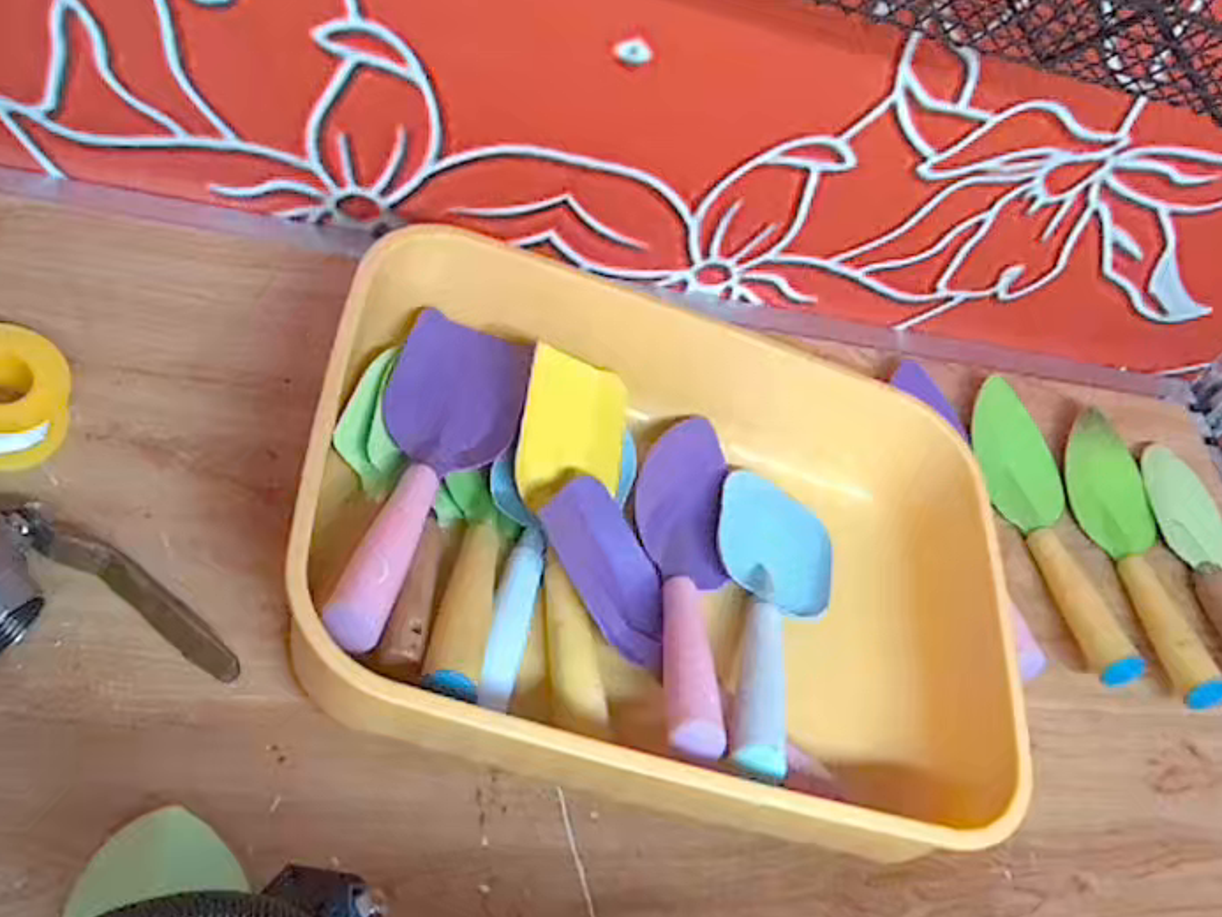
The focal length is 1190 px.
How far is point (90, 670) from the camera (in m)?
0.486
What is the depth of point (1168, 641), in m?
0.727
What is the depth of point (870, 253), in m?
0.778
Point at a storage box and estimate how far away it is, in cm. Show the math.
Location: (905, 667)
Edges: (309, 452), (1011, 644)
Size in pixels = √((1011 − 309)² + (644 − 452)²) = 728 px
Physical size ≈ 35.6 cm
Distance = focal length × physical size ÷ size in pixels = 1190 × 35.6 ÷ 728 = 58.2 cm
